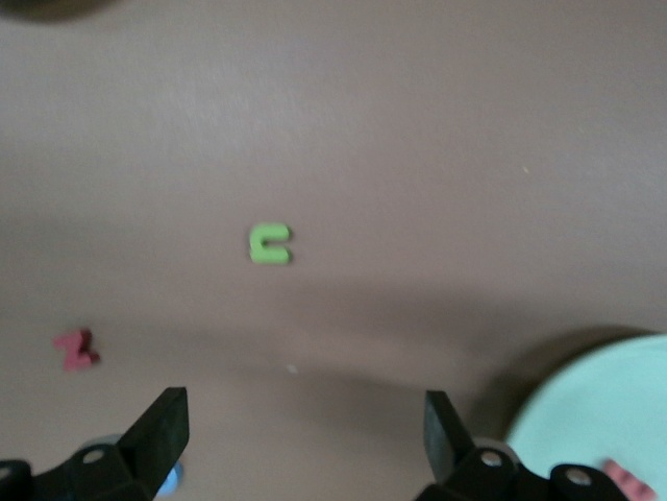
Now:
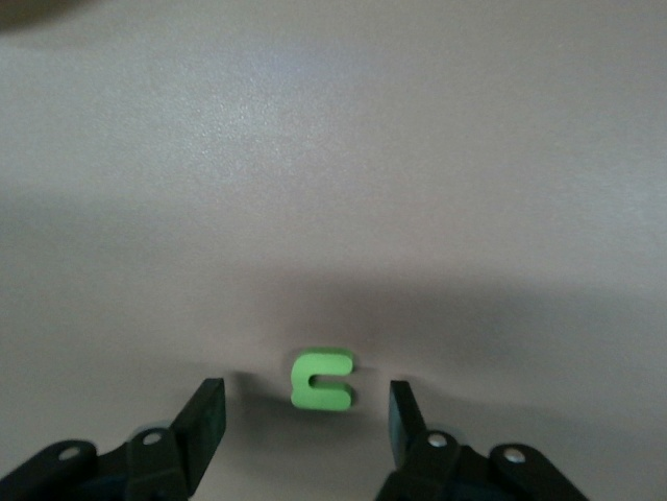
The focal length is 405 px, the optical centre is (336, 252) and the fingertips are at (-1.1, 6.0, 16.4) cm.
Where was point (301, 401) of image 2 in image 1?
[256, 255]
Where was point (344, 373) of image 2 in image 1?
[283, 237]
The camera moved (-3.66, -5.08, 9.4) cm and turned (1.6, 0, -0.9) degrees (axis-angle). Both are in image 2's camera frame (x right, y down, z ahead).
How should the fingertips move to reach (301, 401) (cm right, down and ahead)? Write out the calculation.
Same point in image 1: (256, 255)
Lens distortion: small
With the camera's turn undone = (256, 255) rotated by (-1.6, 0, 0.9) degrees = (256, 265)
Disparity in y = 265 - 401 = -136 px
Pixels from centre = 265 - 252 = 13 px
Depth = (focal length * move down - pixels from centre * move ahead) / disparity = (405 * (-5.08) - 13 * 9.4) / (-136) = (-2057.4 - 122.2) / (-136) = -2179.6 / (-136) = 16.0 cm
Right of the camera = (x - centre x) * depth / focal length = (301 - 336) * 16.0 / 405 = -1.4 cm
Down from the camera = (y - centre y) * depth / focal length = (401 - 252) * 16.0 / 405 = 5.9 cm
Offset = (right, down, depth) - fingertips = (-1.4, 5.9, 16.0) - (-1.1, 6.0, 16.4) = (-0.3, -0.1, -0.4) cm
If I closed now, would that point be between the fingertips? yes
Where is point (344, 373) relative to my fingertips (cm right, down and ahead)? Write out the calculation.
Same point in image 1: (283, 237)
Lens distortion: small
With the camera's turn undone = (283, 237) rotated by (-1.6, 0, 0.9) degrees = (283, 247)
Disparity in y = 247 - 373 = -126 px
Pixels from centre = 247 - 252 = -5 px
Depth = (focal length * move down - pixels from centre * move ahead) / disparity = (405 * (-5.08) - (-5) * 9.4) / (-126) = (-2057.4 - (-47)) / (-126) = -2010.4 / (-126) = 16.0 cm
Right of the camera = (x - centre x) * depth / focal length = (344 - 336) * 16.0 / 405 = 0.3 cm
Down from the camera = (y - centre y) * depth / focal length = (373 - 252) * 16.0 / 405 = 4.8 cm
Offset = (right, down, depth) - fingertips = (0.3, 4.8, 16.0) - (-1.1, 6.0, 16.4) = (1.4, -1.2, -0.4) cm
If I closed now, would that point be between the fingertips? maybe
